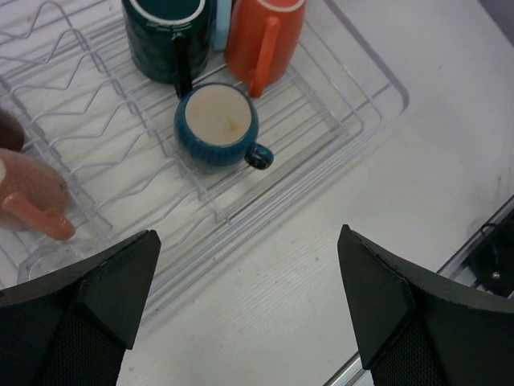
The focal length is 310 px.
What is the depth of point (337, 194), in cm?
40.1
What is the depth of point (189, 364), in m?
0.33
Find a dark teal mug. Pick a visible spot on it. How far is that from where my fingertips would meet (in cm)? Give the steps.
Where the fingertips would meet: at (244, 247), depth ≈ 14.8 cm
Dark teal mug: at (169, 31), depth ≈ 28.4 cm
Forward = object depth - fingertip depth = 28.4 - 14.8 = 13.6 cm
Right of the fingertips ≈ -7.7 cm
Down from the fingertips ≈ -17.4 cm
Straight-line distance = √(forward² + right² + down²) = √(13.6² + (-7.7)² + (-17.4)²) = 23.4 cm
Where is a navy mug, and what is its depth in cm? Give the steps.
Location: (217, 120)
Opposite edges: (221, 84), (225, 167)
Apparent size = √((225 - 221)² + (167 - 84)²) = 83 px
Actual size ≈ 8.0 cm
Depth = focal length × actual size / apparent size = 310 × 8.0 / 83 = 29.9 cm
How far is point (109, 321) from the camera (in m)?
0.10
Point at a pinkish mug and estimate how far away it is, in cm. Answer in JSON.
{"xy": [34, 196], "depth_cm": 25.2}
